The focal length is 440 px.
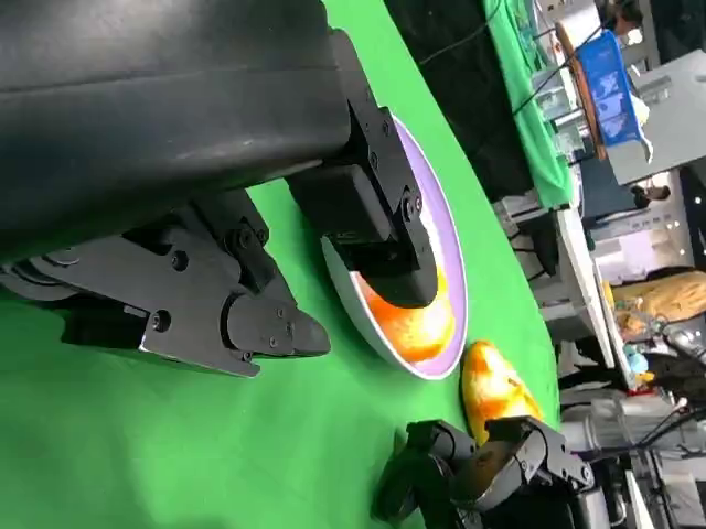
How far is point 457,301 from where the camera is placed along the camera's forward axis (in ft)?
1.210

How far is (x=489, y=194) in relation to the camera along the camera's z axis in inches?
41.21

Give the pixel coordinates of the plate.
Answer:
(452, 277)

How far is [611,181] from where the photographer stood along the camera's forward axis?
1.569 m

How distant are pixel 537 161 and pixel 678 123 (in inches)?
25.35

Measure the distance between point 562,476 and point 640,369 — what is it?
9.747 feet

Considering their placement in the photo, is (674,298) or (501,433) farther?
(674,298)

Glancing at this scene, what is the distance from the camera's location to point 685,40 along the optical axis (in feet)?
17.539

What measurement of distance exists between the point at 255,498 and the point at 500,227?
606 mm

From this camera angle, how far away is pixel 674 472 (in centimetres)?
260.8

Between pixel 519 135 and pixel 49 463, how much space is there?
981mm

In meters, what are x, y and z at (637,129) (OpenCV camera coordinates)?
(0.613, -0.303, 0.948)

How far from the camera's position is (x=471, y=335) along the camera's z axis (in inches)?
17.03

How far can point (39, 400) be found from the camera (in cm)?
11.8

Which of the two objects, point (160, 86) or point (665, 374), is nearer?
point (160, 86)

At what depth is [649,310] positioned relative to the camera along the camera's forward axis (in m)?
2.473

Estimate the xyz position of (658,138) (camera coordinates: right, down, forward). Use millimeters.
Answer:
(877, -378, 1260)

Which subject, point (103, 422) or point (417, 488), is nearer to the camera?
point (103, 422)
